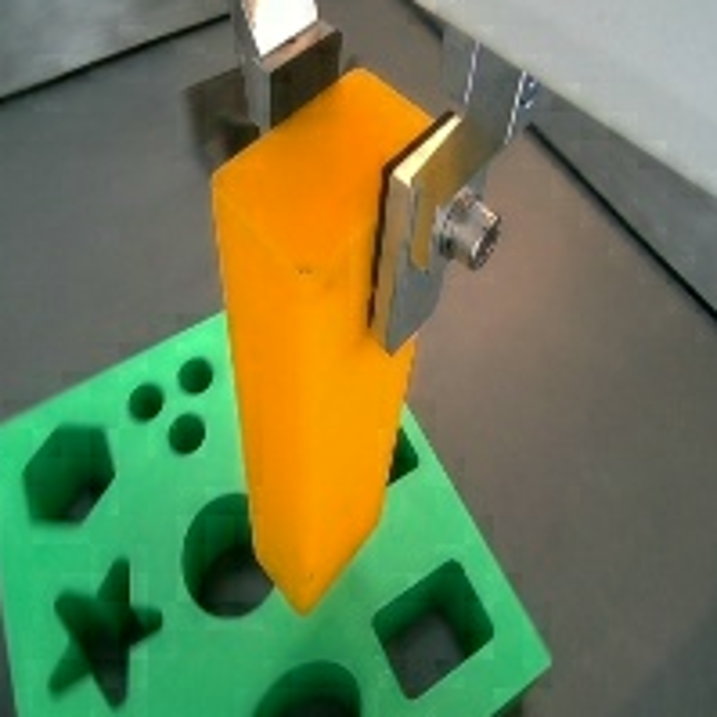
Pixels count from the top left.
So how far away from us is pixel (91, 45) in this picture?
Answer:
57.4 cm
What's the length of the vector from pixel (214, 466) to pixel (163, 506)?
Answer:
3.1 cm
Is pixel (254, 398) more in the foreground than pixel (214, 466)? Write 1 for yes and 0 for no.
Answer:
1
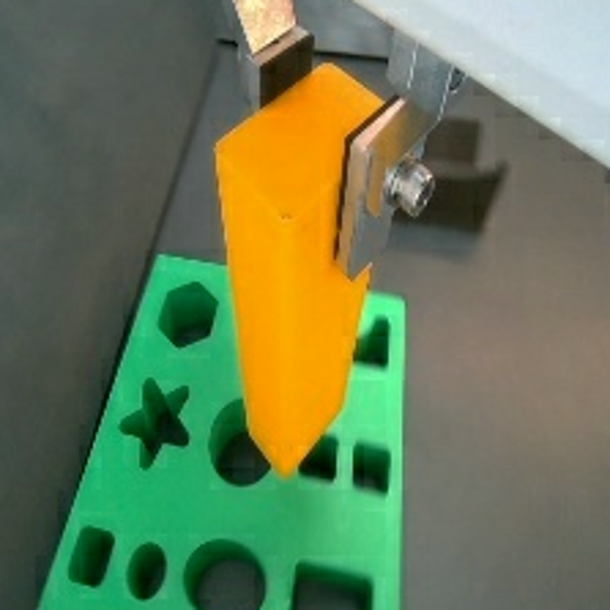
So how far away from us is pixel (337, 452) in this picture?
Answer:
32.2 cm
What's the length of the vector from pixel (337, 452) to pixel (285, 518)?
Answer:
5.3 cm
Is pixel (389, 310) more in the foreground than pixel (272, 61)? Write 1 for yes and 0 for no.
Answer:
0
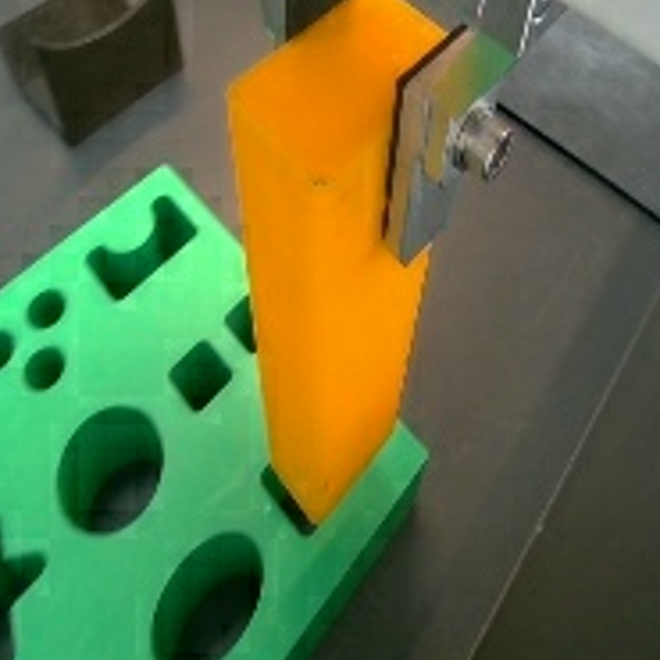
So how far away from us is pixel (408, 640) in this picture?
Answer:
29.7 cm
What's the length of the vector from pixel (408, 640) to pixel (394, 579)?
Answer:
2.4 cm
Is pixel (376, 583) more in the foreground than pixel (554, 319)? Write 1 for yes and 0 for no.
Answer:
1
